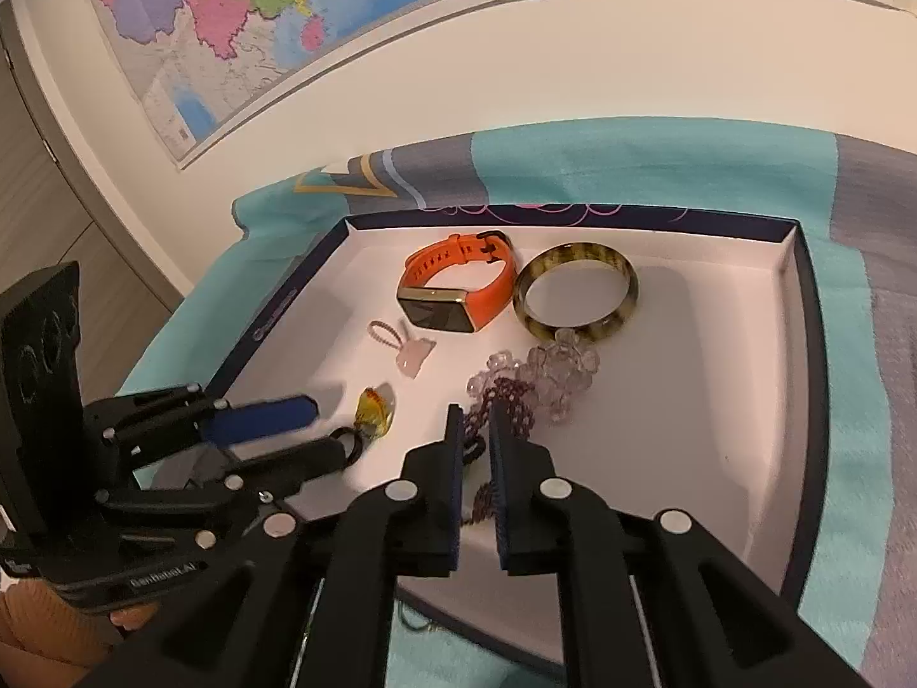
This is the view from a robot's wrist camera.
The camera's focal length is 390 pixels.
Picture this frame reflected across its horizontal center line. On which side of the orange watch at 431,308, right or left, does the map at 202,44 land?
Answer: Left
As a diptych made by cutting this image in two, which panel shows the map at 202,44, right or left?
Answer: Left
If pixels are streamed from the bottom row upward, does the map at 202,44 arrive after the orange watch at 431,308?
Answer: Yes
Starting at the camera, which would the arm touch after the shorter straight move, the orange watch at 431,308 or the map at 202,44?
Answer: The orange watch
